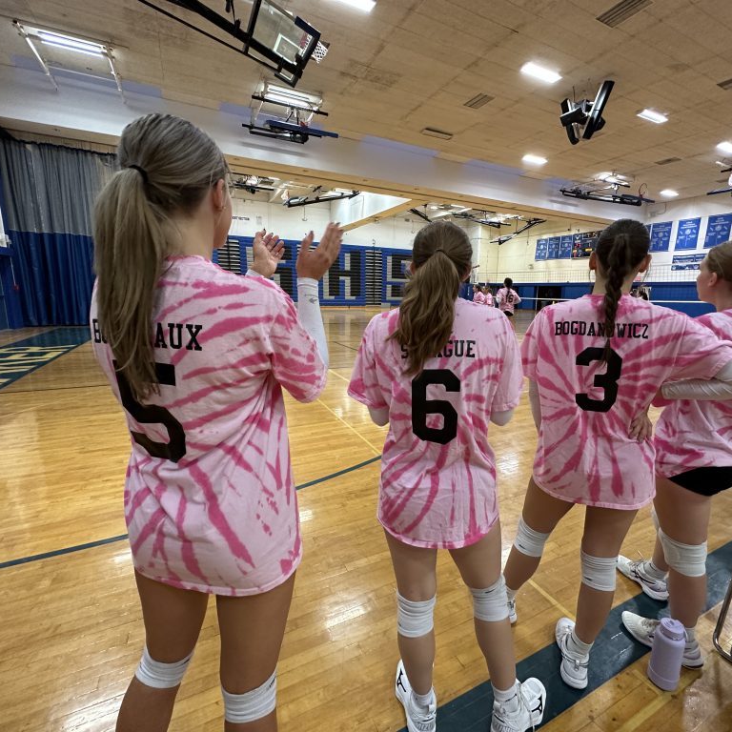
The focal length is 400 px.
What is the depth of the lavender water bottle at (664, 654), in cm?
152.8
